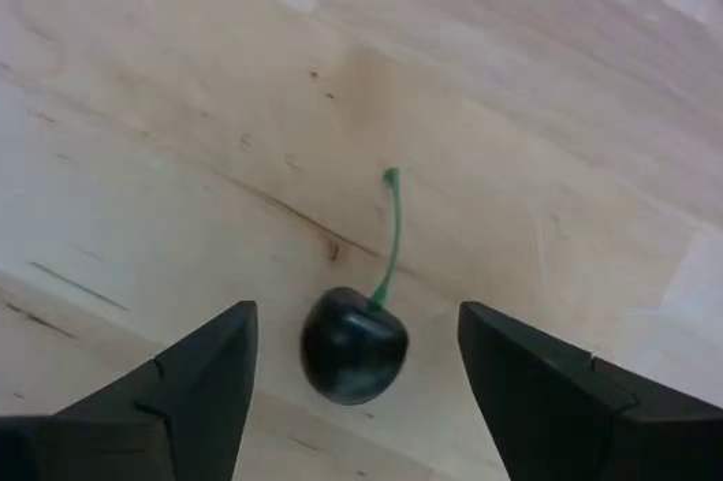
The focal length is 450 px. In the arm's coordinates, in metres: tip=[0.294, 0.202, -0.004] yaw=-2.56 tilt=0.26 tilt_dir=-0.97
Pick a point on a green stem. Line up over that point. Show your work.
Green stem: at (392, 172)
Where the gripper would land: (370, 318)
Error right in the picture ~ 0.006 m
Error up in the picture ~ 0.036 m
Picture right, in the arm's axes = (cos(yaw), sin(yaw)) = (cos(-2.56), sin(-2.56)) = (-0.836, -0.549)
Picture up, in the arm's axes = (-sin(yaw), cos(yaw)) = (0.549, -0.836)
Move = error right * picture right + error up * picture up = 0.006 * (-0.836, -0.549) + 0.036 * (0.549, -0.836) = (0.015, -0.033) m
Target = tip + move = (0.294, 0.202) + (0.015, -0.033) = (0.309, 0.169) m
Distance to move = sqrt(0.015**2 + (-0.033)**2) = 0.036 m
Lined up already (within 0.02 m)? 0.036 >= 0.02, so no
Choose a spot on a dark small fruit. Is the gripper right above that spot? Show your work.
Dark small fruit: at (353, 342)
Where the gripper would land: (370, 318)
Error right in the picture ~ -0.005 m
Error up in the picture ~ -0.002 m
Picture right, in the arm's axes = (cos(yaw), sin(yaw)) = (cos(-2.56), sin(-2.56)) = (-0.836, -0.549)
Picture up, in the arm's axes = (-sin(yaw), cos(yaw)) = (0.549, -0.836)
Move = error right * picture right + error up * picture up = -0.005 * (-0.836, -0.549) + (-0.002) * (0.549, -0.836) = (0.003, 0.004) m
Target = tip + move = (0.294, 0.202) + (0.003, 0.004) = (0.297, 0.206) m
Distance to move = sqrt(0.003**2 + 0.004**2) = 0.005 m
Lined up (within 0.02 m)? 0.005 < 0.02, so yes
